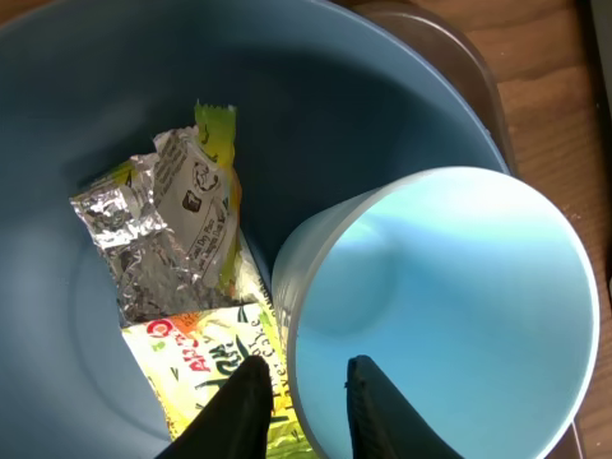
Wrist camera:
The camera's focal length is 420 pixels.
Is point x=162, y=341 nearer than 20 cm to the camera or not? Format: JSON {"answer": true}
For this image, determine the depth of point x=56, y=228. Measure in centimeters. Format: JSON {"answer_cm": 14.9}
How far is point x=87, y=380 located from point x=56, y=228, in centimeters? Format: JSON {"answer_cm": 5.7}
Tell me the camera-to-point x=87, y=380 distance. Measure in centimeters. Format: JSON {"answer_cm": 15.2}
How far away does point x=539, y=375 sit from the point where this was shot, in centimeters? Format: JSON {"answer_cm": 10.6}
